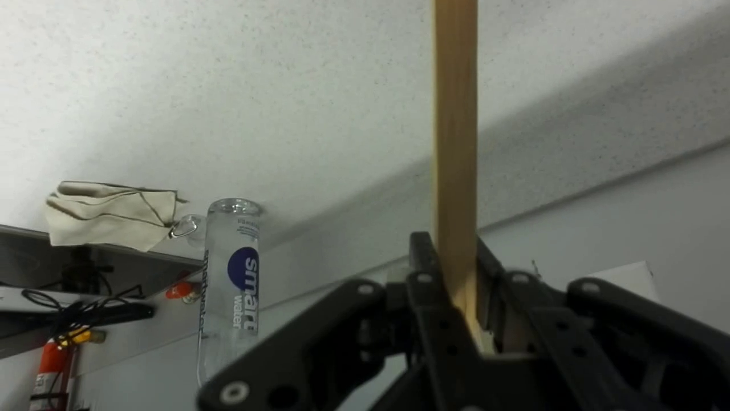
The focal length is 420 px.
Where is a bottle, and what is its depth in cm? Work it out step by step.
Location: (231, 264)
Endpoints: (201, 291), (258, 293)
Span in the image = √((258 - 201)² + (293 - 291)²) = 57 px
Physical span ≈ 7.0 cm
Depth = focal length · physical span / span in the image = 420 · 7.0 / 57 = 51.6 cm
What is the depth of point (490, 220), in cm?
48.9
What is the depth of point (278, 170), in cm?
53.3
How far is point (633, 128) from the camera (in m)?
0.41
